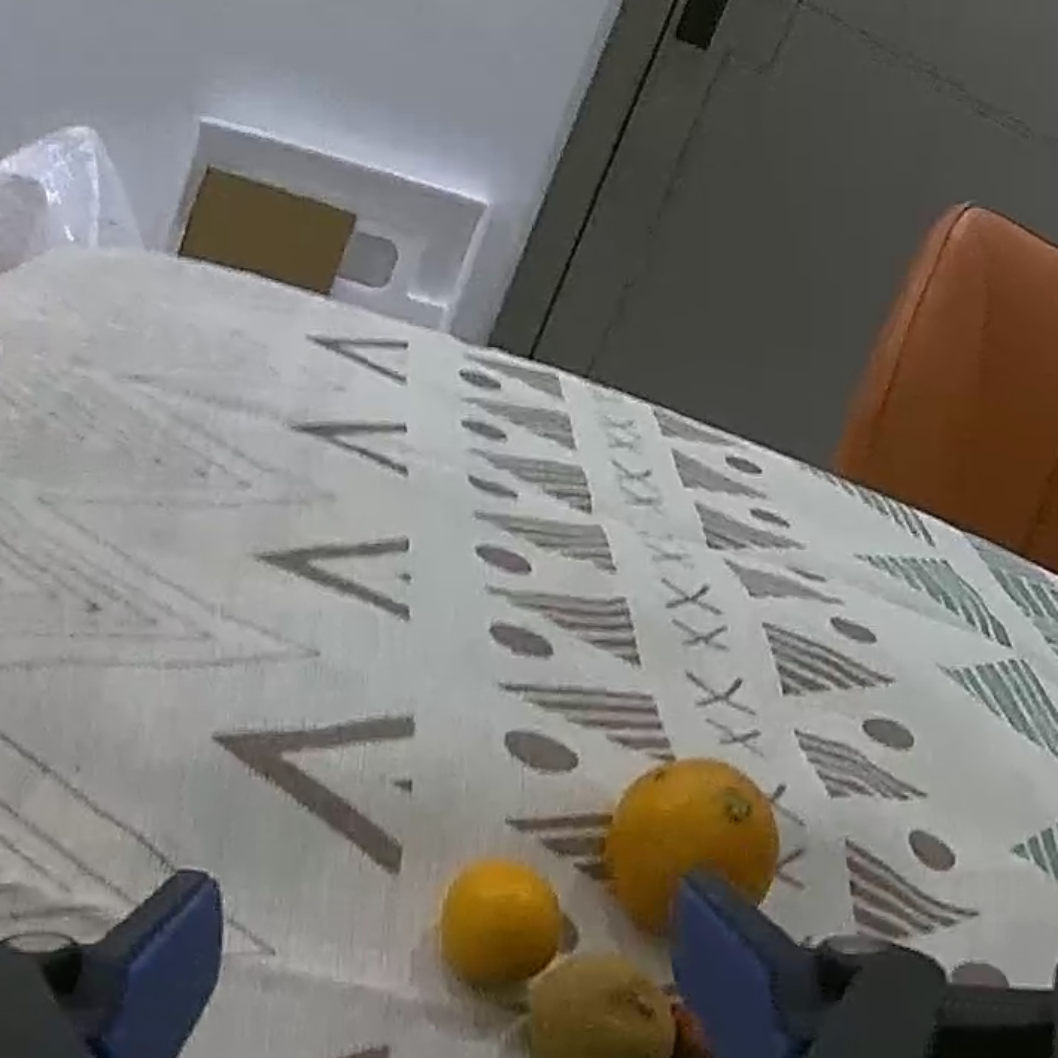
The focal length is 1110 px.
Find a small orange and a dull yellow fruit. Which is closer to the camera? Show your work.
Small orange: pixel (690, 815), depth ~ 22.8 cm
Dull yellow fruit: pixel (599, 1024), depth ~ 19.0 cm
Comparison: 19.0 < 22.8
Closer: dull yellow fruit
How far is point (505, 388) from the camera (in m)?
0.47
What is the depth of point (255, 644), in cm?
26.5
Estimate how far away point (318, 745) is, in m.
0.24
